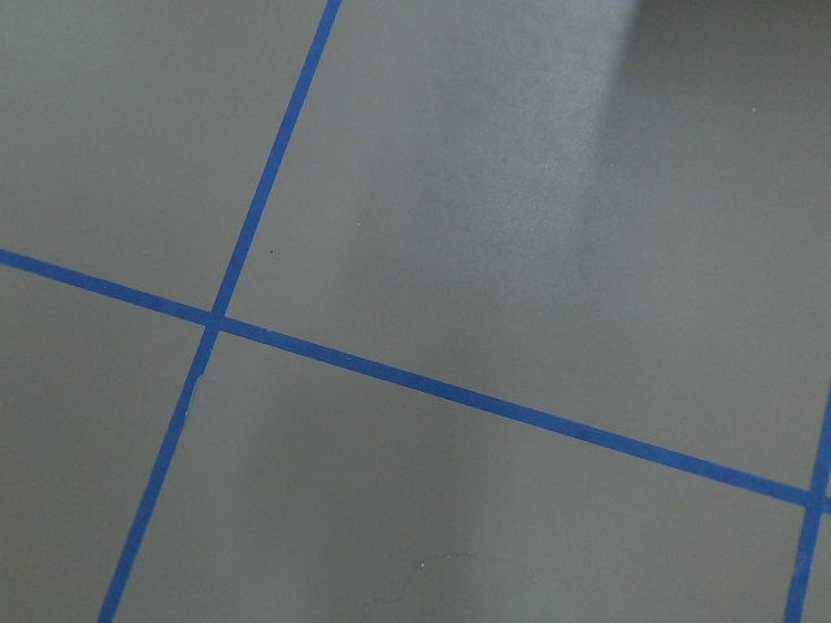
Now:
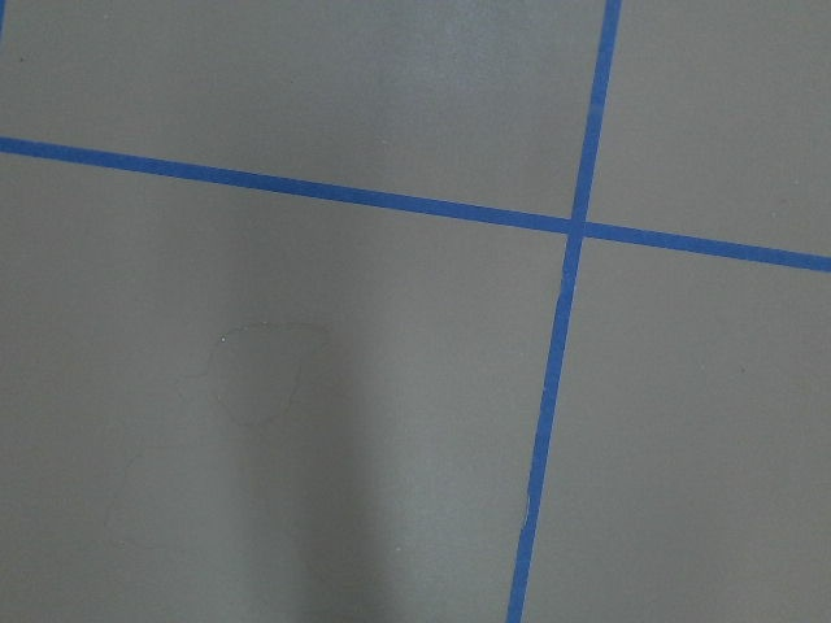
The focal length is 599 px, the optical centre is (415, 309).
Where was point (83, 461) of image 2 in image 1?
out of view
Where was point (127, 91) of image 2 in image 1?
[368, 295]
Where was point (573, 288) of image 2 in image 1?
[806, 567]
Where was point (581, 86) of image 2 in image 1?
[822, 353]
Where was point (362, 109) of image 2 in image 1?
[597, 345]
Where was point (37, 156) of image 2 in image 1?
[268, 344]
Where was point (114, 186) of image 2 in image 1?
[338, 384]
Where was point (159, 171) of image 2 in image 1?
[385, 377]
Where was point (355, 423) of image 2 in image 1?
out of view
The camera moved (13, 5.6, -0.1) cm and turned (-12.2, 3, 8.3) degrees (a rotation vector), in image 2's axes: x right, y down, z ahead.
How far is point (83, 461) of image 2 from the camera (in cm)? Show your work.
Match in image 1: out of view, so can't triangulate
Depth by eye ~ 40.7 cm
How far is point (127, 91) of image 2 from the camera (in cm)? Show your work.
Match in image 1: (368, 295)
Lens distortion: small
Corrected for the turn = (368, 295) rotated by (12.2, -3, -8.3) degrees = (324, 174)
Parallax in x = 324 - 127 = 197 px
Pixels from centre = 324 - 415 = -91 px
Depth = (focal length * move right - pixels from centre * move ahead) / parallax = (599 * 13 - (-91) * (-0.1)) / 197 = (7787 - 9.1) / 197 = 7777.9 / 197 = 39.5 cm
